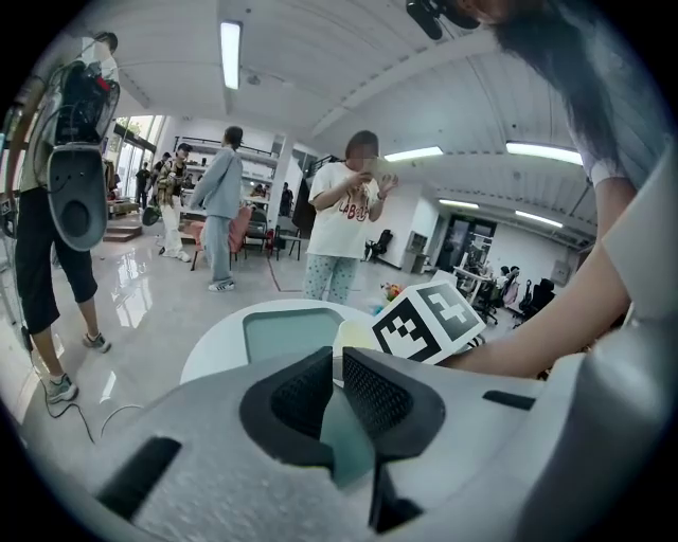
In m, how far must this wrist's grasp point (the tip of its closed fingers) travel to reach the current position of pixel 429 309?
0.067

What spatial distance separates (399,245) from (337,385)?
16.562 ft

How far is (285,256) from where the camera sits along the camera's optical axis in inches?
120.66

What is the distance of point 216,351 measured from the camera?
0.222 meters

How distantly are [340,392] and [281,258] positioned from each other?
2.916 m

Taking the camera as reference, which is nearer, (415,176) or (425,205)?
(415,176)

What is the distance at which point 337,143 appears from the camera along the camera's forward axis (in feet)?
10.747

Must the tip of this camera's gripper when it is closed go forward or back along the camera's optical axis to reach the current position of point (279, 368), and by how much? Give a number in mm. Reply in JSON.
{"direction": "back", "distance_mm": 37}

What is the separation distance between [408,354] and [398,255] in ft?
16.710

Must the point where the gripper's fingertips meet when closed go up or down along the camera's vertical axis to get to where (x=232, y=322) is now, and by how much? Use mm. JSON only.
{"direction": "down", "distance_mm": 58}

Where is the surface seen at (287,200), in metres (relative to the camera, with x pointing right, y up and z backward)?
(-1.585, 2.099, -4.459)

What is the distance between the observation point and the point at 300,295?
1.816m

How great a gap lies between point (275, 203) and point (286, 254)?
3.513 feet

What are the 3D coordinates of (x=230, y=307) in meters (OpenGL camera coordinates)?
(-1.001, -0.339, -1.274)

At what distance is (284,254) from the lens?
3.176 meters

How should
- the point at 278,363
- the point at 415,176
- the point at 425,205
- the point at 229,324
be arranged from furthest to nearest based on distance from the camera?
the point at 425,205 → the point at 415,176 → the point at 229,324 → the point at 278,363

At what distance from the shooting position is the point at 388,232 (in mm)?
5011

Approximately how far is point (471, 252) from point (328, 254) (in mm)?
2858

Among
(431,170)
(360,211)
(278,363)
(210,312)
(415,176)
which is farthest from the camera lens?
(415,176)

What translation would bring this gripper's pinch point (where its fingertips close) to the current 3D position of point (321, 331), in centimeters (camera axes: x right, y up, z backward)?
(-5.3, -9.2, -25.1)

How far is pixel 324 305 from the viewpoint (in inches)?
18.76

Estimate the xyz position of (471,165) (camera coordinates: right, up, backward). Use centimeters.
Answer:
(262.6, 210.0, -232.3)

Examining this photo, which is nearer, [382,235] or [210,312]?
[210,312]

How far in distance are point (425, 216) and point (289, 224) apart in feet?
13.710

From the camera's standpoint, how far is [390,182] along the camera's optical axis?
829 mm

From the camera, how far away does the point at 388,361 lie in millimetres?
80

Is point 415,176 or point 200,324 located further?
point 415,176
